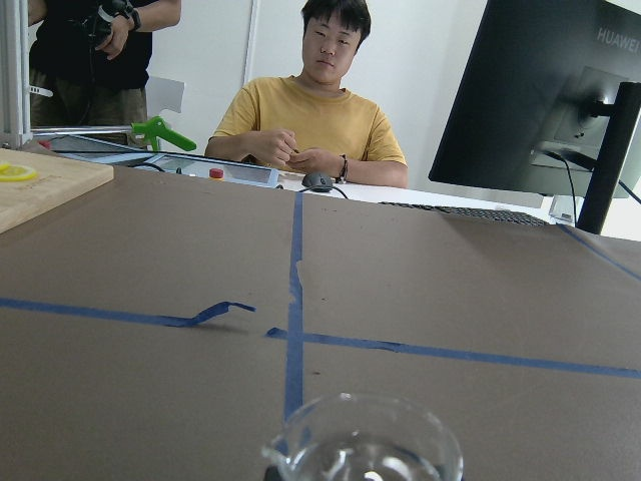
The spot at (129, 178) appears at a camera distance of 23.2in.
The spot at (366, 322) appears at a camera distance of 12.9in.
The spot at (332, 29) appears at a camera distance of 51.5in.
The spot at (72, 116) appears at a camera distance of 59.5in.
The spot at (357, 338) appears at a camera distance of 12.0in.
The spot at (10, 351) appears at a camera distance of 9.3in.
